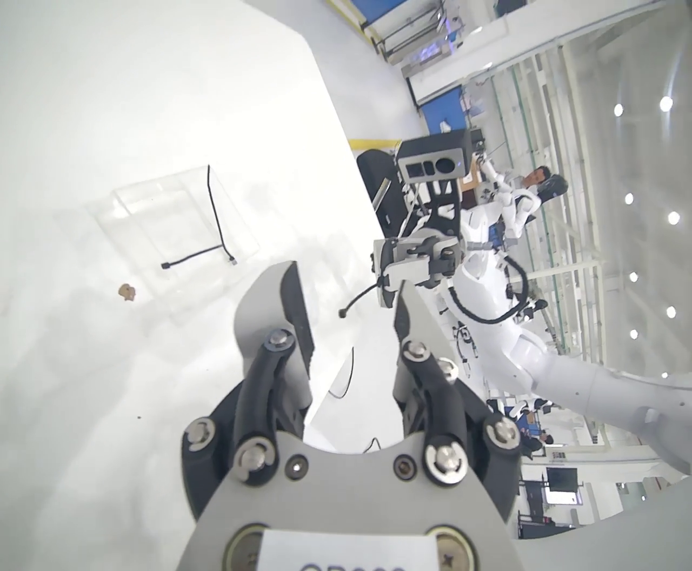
Q1. The small brown scrap located at (126, 292) or pixel (116, 439): which one is farther away from the camera? Tell me briefly.
A1. The small brown scrap located at (126, 292), I'd say.

Q2. How far does the camera sit from pixel (423, 323)? Answer in a sentence.
A2. It's about 10.1cm away.

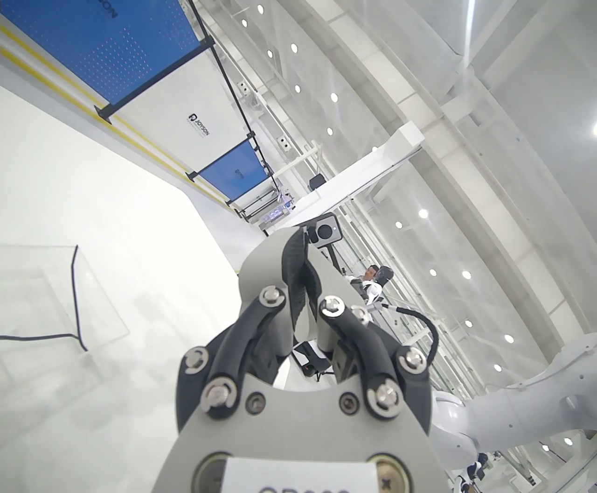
Q3. Pixel (103, 204) or pixel (211, 161): which one is farther away from the camera? Tell me briefly.
A3. Pixel (211, 161), I'd say.

Q4. How far does the camera sit from pixel (130, 347)? Answer in a sentence.
A4. It's about 22.6cm away.

